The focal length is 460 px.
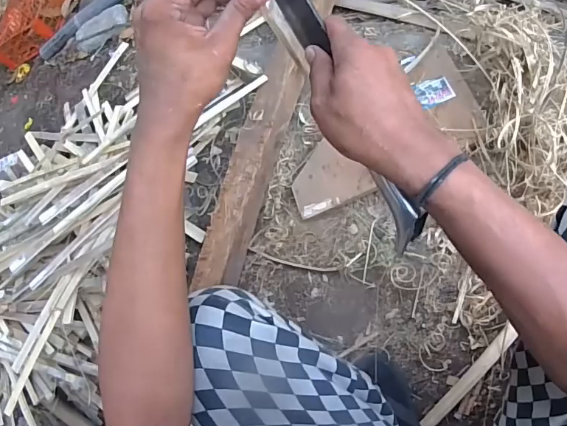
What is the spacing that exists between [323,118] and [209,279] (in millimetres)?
526

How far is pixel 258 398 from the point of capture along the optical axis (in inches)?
14.48

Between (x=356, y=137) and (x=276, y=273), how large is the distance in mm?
517

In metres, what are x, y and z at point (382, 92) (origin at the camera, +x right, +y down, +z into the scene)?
(0.065, -0.081, 0.293)

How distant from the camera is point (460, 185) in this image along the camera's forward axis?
275 millimetres

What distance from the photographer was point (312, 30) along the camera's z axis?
34.6 centimetres

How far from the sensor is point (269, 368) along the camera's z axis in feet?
1.238

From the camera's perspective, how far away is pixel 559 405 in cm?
32.1

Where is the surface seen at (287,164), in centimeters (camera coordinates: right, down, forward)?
(0.6, -8.8, 83.0)

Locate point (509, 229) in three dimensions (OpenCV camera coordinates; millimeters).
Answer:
(144, 10, 266)

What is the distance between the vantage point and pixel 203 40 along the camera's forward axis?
0.299m

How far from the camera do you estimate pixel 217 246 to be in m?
0.796

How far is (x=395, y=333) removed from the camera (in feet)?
2.249

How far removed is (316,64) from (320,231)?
0.465m

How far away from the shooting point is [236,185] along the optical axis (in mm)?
810
